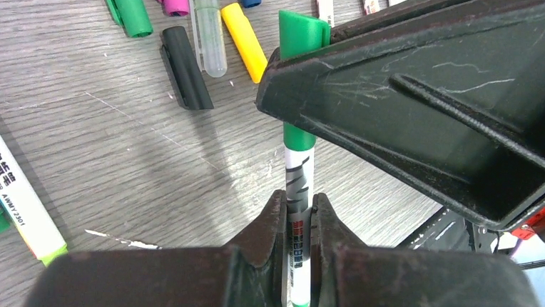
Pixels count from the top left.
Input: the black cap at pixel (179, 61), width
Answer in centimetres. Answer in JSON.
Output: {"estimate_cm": 1.4}
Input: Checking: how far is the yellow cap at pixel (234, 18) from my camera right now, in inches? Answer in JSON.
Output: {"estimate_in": 6.4}
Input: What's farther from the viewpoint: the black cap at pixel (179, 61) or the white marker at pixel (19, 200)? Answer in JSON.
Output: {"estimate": "black cap"}
